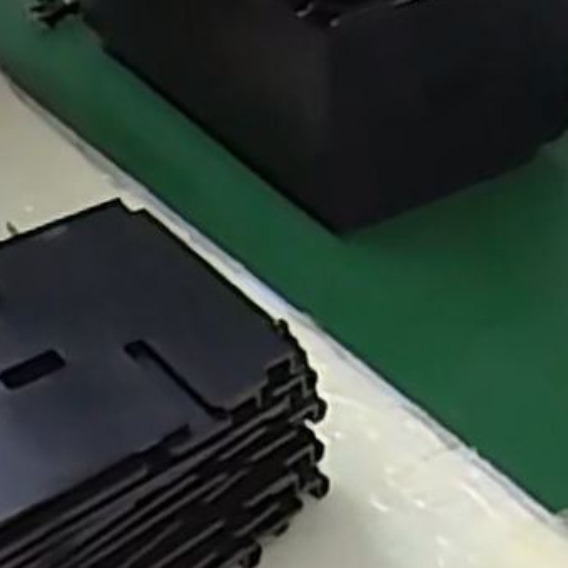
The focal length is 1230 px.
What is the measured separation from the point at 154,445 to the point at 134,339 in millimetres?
50

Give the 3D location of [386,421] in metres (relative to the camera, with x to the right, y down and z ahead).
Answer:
(0.048, 0.064, 0.579)

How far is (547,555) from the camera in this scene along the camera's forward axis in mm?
518

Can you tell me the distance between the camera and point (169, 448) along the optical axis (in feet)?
1.415

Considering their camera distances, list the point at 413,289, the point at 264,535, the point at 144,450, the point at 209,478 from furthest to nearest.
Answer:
1. the point at 413,289
2. the point at 264,535
3. the point at 209,478
4. the point at 144,450

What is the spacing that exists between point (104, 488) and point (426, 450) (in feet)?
0.634

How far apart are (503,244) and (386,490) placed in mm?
232

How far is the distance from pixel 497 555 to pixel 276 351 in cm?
14.0

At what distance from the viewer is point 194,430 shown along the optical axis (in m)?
0.434

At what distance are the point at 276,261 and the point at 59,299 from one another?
0.303 meters

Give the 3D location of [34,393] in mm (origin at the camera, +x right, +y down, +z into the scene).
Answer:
(-88, 38, 444)

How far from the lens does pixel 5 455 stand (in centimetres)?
42.3

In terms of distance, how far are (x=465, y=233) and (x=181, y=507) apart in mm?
333

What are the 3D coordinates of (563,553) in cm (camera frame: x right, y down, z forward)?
(11.6, 11.2, 51.9)

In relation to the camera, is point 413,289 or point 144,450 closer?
point 144,450

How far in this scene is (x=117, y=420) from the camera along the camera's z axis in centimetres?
43.3

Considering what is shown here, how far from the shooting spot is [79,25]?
985 mm

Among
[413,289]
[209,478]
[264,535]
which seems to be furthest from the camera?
[413,289]

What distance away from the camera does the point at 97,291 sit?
1.577 feet

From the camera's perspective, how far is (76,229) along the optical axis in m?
0.513

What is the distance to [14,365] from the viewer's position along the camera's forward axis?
44.9 cm

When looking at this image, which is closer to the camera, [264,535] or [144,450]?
[144,450]
